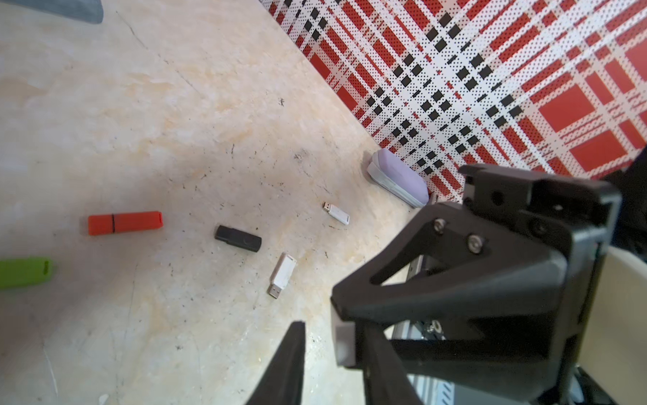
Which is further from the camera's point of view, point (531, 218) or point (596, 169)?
point (596, 169)

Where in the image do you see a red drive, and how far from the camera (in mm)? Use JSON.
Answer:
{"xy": [126, 221], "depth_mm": 244}

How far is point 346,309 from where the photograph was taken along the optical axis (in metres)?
0.092

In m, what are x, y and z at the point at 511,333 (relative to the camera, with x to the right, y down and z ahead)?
(0.082, 0.053, 0.105)

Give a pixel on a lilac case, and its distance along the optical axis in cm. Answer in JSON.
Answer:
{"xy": [398, 178], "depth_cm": 54.1}

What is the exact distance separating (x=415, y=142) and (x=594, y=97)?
36.0cm

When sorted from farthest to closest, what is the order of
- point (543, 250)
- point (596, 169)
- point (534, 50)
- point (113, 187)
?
point (596, 169) → point (534, 50) → point (113, 187) → point (543, 250)

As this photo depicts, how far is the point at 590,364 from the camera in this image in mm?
101

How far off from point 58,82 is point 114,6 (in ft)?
0.540

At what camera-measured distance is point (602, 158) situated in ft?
1.657

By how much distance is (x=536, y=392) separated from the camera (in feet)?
0.323

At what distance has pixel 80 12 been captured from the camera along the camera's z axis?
0.985ft

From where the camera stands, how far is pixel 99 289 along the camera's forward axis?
0.218 metres

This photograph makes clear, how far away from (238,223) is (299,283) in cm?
10.9

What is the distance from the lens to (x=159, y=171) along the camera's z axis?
289 mm

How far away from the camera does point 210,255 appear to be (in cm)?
28.2

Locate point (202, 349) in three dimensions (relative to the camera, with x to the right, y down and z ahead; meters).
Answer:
(-0.116, 0.132, 0.242)

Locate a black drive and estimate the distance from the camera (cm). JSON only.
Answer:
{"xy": [237, 238], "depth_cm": 30.0}

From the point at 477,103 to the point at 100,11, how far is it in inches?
27.55

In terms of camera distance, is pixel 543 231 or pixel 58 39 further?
pixel 58 39
